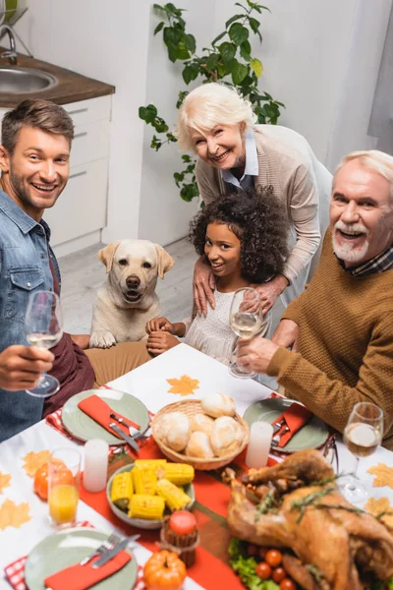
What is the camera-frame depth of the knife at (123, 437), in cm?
167.1
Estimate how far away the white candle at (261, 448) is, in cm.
161.7
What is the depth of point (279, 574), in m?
1.31
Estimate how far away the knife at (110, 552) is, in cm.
132.5
